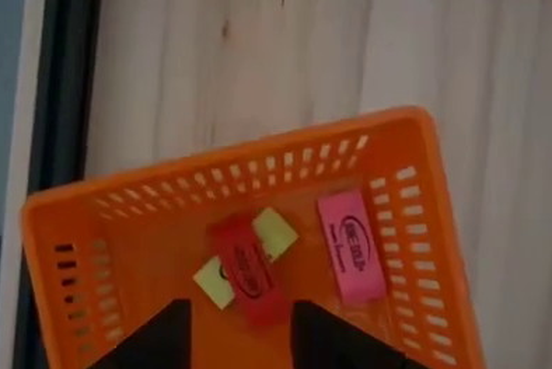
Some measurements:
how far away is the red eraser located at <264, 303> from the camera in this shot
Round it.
Approximately 20 cm.
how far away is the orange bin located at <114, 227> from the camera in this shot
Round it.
Approximately 21 cm.
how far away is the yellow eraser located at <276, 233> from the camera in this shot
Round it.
Approximately 20 cm.
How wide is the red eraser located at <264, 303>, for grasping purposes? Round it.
Approximately 2 cm.
